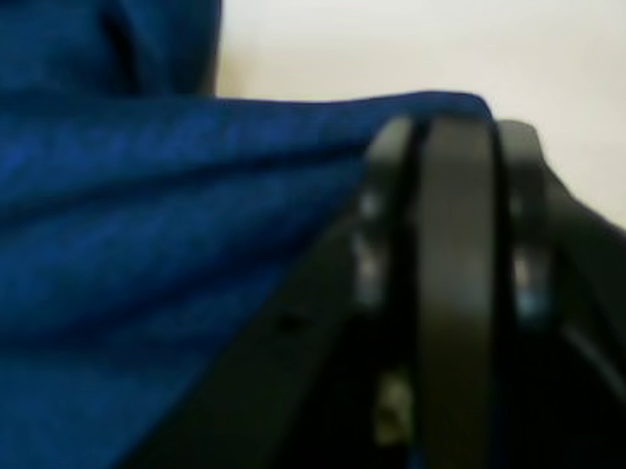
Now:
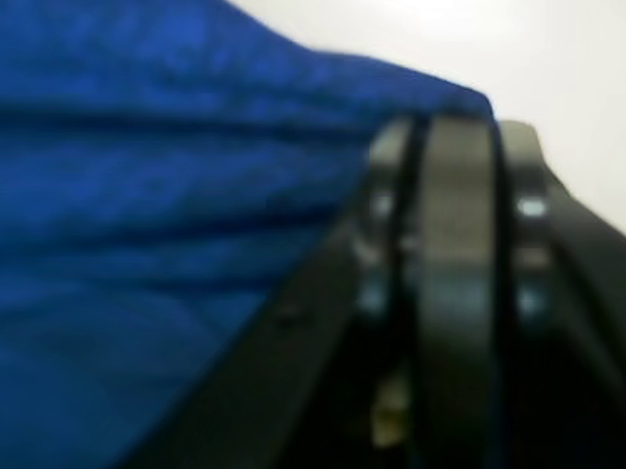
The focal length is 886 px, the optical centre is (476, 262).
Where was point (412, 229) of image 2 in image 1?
on the gripper
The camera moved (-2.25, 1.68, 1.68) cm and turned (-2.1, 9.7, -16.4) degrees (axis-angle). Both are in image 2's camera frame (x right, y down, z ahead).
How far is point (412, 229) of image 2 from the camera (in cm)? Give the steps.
Match in image 1: it moves with the camera, so can't triangulate
Depth ≈ 10.2 cm
